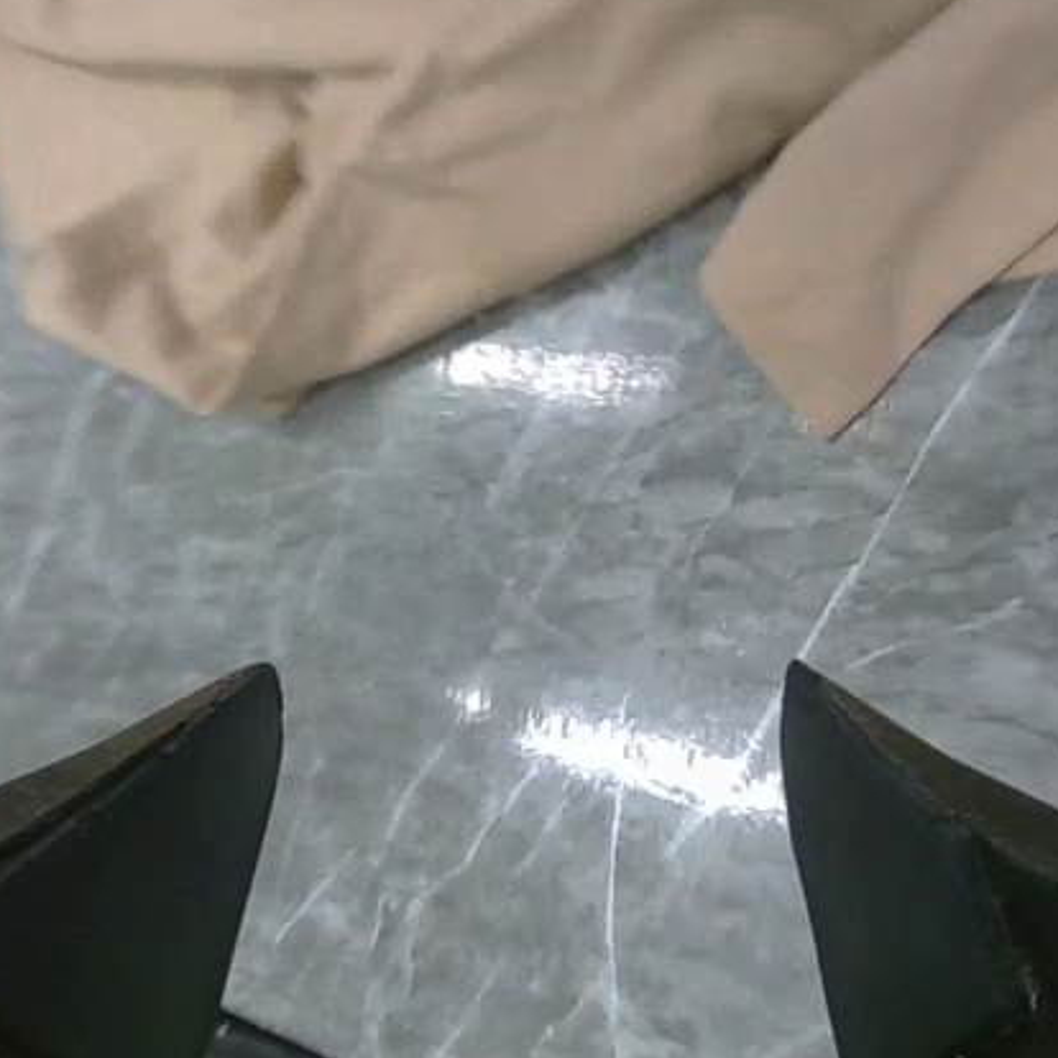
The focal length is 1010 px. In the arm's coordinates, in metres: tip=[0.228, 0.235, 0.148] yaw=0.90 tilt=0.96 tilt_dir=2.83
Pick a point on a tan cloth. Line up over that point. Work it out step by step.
Tan cloth: pixel (272, 167)
Spot straight below the gripper: (781, 634)
Error right in the image ≈ -0.164 m
Error up in the image ≈ 0.150 m
Image right, in the arm's axes = (cos(yaw), sin(yaw)) = (cos(0.90), sin(0.90)) = (0.622, 0.783)
Image up, in the arm's axes = (-sin(yaw), cos(yaw)) = (-0.783, 0.622)
Move = error right * image right + error up * image up = -0.164 * (0.622, 0.783) + 0.150 * (-0.783, 0.622) = (-0.219, -0.035) m
Goal = tip + move = (0.228, 0.235) + (-0.219, -0.035) = (0.009, 0.200) m
Length of the move = sqrt((-0.219)^2 + (-0.035)^2) = 0.222 m
Lined up to begin with (within 0.02 m)? 0.222 >= 0.02, so no
